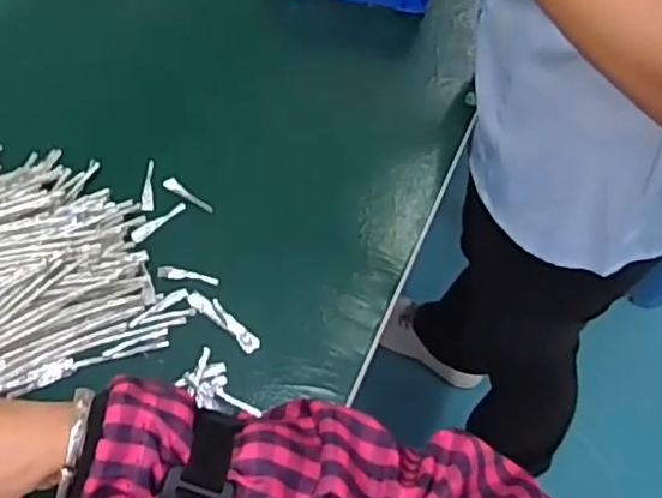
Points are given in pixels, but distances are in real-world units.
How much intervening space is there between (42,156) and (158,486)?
31.1 cm

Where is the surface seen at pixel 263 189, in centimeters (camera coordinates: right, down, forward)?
(-5.4, -4.7, 54.5)

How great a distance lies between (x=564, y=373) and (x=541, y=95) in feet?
1.569

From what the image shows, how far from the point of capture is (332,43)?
2.069ft

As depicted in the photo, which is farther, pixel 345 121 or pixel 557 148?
pixel 345 121

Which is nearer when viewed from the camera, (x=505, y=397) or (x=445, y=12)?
(x=445, y=12)

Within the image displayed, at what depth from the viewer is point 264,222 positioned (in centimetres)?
53.9

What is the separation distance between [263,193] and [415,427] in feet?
2.734

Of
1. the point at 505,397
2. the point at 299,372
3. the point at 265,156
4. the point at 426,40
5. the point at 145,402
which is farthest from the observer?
the point at 505,397

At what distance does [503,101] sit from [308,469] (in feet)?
1.034

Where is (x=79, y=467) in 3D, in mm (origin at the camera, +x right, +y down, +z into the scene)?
(-120, 104, 332)

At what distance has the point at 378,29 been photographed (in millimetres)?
647

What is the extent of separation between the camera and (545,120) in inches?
19.99

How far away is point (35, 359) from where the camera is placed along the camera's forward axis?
45.8 centimetres

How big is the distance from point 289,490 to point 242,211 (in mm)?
235

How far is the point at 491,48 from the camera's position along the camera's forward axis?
54.3 centimetres

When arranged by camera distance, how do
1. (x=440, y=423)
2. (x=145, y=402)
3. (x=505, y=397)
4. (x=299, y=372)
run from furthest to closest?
1. (x=440, y=423)
2. (x=505, y=397)
3. (x=299, y=372)
4. (x=145, y=402)

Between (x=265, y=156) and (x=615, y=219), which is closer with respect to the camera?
(x=615, y=219)

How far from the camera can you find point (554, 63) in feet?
1.583

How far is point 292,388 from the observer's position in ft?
1.528

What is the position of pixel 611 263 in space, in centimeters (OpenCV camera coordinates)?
(20.0, 0.9, 52.3)

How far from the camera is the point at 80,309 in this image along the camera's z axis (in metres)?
0.470

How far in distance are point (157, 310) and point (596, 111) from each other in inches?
12.74
